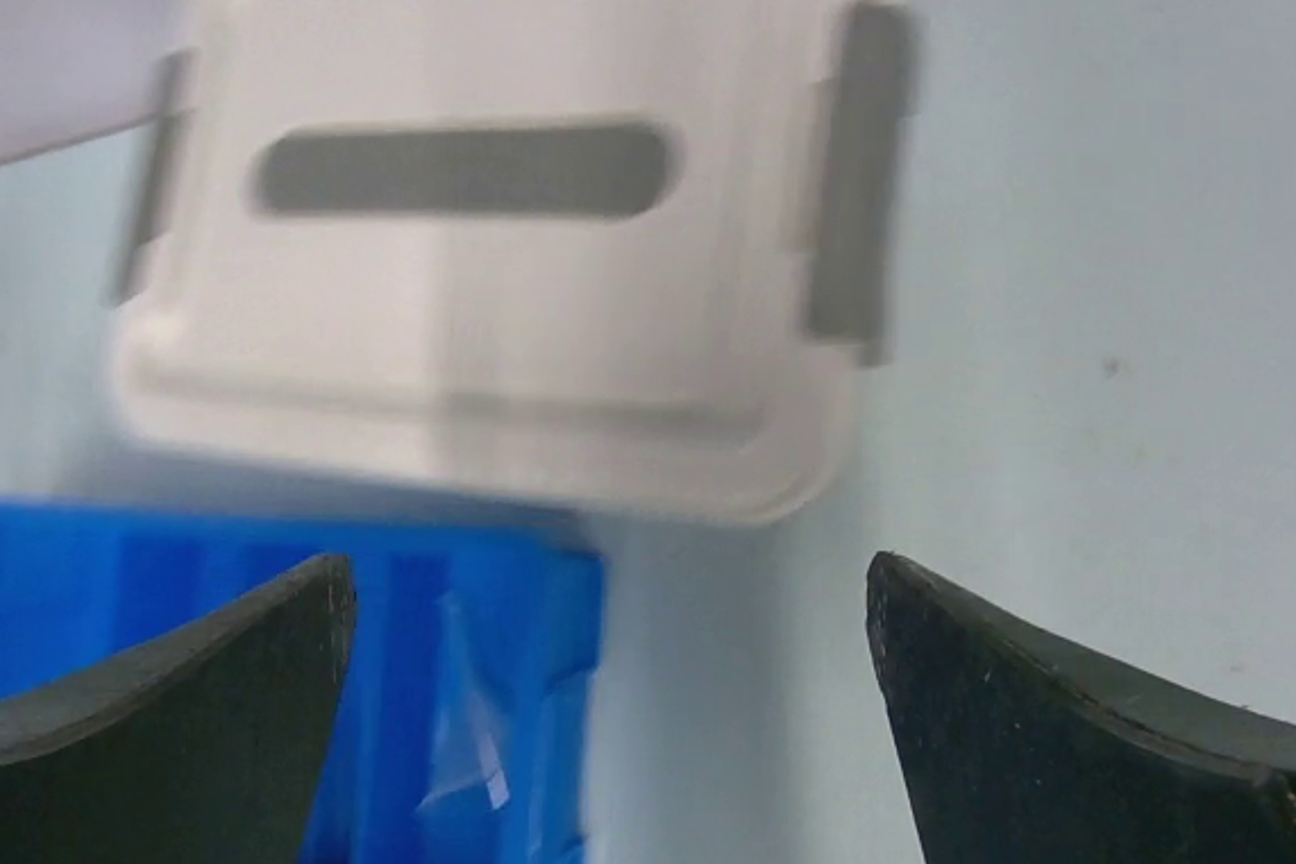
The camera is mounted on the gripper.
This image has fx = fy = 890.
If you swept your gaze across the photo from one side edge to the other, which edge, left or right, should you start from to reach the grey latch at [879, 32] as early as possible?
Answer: right
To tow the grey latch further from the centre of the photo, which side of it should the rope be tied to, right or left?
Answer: right
